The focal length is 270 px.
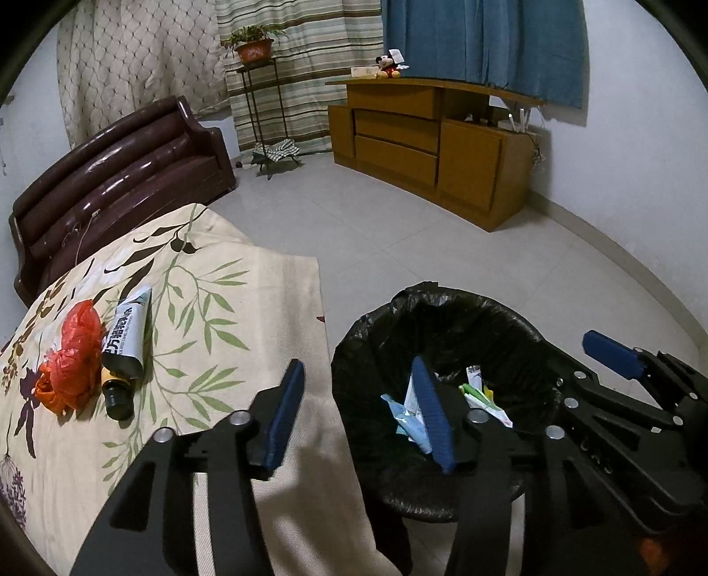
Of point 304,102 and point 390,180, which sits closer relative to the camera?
point 390,180

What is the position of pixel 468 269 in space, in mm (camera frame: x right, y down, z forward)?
(448, -115, 1032)

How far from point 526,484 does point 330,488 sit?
9.4 cm

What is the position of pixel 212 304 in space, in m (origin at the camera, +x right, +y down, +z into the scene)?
(-0.101, 0.005, 0.170)

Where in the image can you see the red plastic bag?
(73,355)

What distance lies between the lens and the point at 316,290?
0.703 feet

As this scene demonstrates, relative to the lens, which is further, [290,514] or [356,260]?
[356,260]

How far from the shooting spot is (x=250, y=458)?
0.205 ft

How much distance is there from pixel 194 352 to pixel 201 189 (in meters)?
1.918

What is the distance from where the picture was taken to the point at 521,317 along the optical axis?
0.871 feet

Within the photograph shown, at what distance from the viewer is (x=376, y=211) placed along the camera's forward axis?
137.8 centimetres

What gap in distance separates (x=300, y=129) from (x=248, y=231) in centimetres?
119.2

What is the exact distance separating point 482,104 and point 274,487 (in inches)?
63.21

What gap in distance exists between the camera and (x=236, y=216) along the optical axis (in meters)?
1.516

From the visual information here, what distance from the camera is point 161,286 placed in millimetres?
197

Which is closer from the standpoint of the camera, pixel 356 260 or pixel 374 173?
pixel 356 260

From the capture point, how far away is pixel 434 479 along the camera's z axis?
0.705ft

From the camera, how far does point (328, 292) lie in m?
1.011
